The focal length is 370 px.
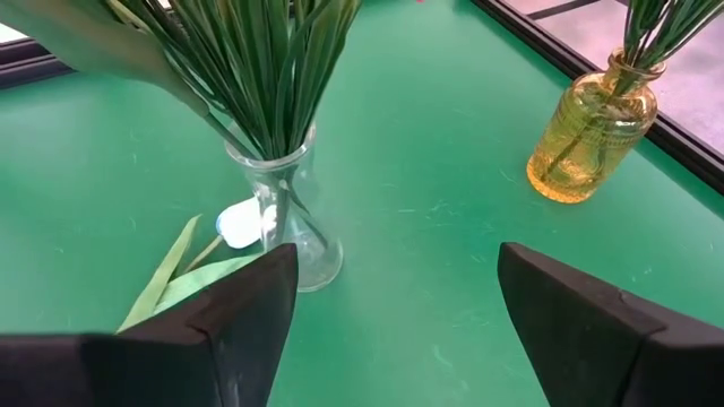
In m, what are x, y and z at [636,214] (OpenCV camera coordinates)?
(0.250, 0.012, 0.328)

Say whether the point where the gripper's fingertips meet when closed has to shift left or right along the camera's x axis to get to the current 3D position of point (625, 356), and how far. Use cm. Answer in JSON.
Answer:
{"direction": "right", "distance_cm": 3.5}

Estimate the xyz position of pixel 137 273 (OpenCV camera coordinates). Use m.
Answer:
(-0.183, 0.059, 0.299)

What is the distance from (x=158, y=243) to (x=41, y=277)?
9.4 cm

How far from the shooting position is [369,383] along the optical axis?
25.0 cm

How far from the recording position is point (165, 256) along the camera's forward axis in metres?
0.308

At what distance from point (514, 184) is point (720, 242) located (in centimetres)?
17.4

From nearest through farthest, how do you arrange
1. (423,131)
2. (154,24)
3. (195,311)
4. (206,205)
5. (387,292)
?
1. (195,311)
2. (154,24)
3. (387,292)
4. (206,205)
5. (423,131)

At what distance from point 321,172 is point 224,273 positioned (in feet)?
0.432

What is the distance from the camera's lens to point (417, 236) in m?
0.315

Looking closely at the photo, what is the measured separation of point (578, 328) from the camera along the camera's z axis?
0.238ft

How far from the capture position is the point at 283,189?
0.199 meters

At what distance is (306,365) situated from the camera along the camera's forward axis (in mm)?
257

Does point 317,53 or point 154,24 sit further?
point 317,53

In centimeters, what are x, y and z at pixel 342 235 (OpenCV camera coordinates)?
(-1.5, 3.0, 31.7)

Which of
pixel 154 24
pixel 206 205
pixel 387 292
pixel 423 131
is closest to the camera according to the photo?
pixel 154 24

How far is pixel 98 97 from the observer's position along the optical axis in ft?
1.410

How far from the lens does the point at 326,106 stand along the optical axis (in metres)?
0.414

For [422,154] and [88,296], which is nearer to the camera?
[88,296]

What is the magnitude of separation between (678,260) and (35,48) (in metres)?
0.734

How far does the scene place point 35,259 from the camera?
0.308m

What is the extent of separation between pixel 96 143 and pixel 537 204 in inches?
17.80

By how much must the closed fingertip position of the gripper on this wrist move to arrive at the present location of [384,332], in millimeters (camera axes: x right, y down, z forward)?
(7, 78, 160)

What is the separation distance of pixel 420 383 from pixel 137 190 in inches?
12.03

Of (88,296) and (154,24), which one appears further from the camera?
(88,296)

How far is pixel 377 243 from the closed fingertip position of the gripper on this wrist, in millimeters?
204

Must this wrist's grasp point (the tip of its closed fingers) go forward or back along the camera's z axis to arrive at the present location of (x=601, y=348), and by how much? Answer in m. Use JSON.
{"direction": "back", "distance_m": 0.042}
